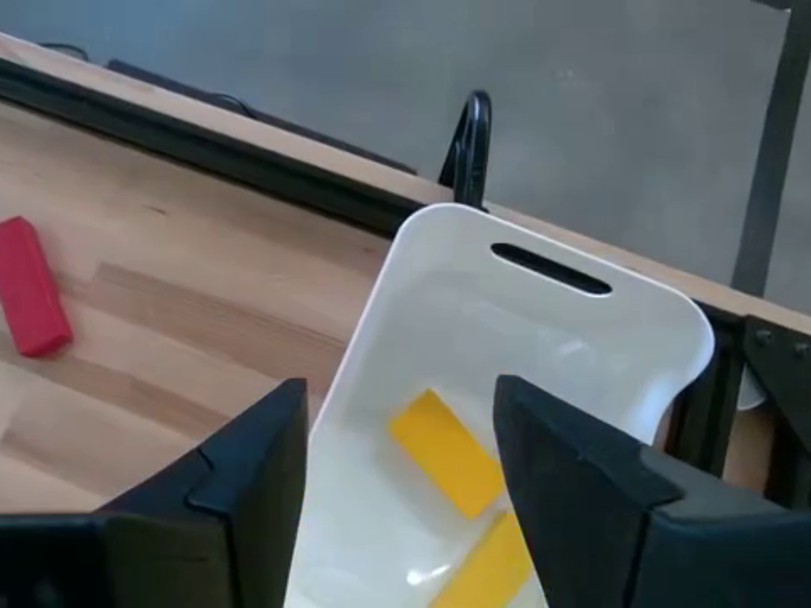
The red block at (16, 260) should sit in the middle of the final image. Trimming is not allowed, only adding canvas: which side, left or right?
left
Suppose the camera were aimed squarely at the yellow block at (429, 431). Which way, left or right, should it pan to center the red block at (16, 260)?
left
Pulling a blind down over this picture from the top, which disappears first: the red block at (16, 260) or the yellow block at (429, 431)?
the red block
